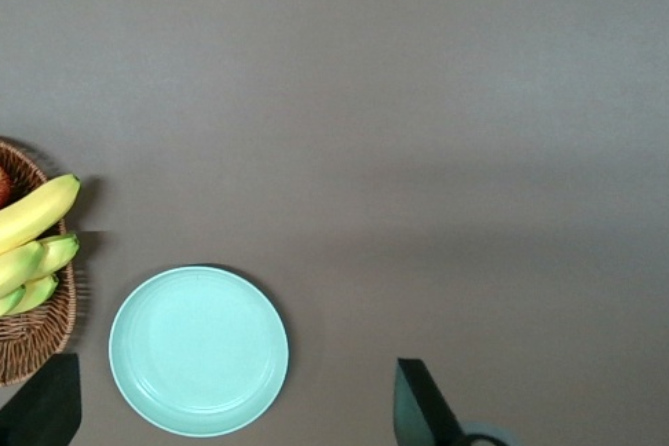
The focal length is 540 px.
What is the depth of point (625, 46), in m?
0.56
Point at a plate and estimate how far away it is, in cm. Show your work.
Location: (200, 351)
Opposite edges: (159, 274), (237, 429)
Apparent span = √((237 - 159)² + (429 - 274)²) = 174 px
Actual span ≈ 19.8 cm
Distance = focal length · actual span / apparent span = 540 · 19.8 / 174 = 61.4 cm
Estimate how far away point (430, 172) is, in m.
0.58
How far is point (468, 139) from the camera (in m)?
0.58
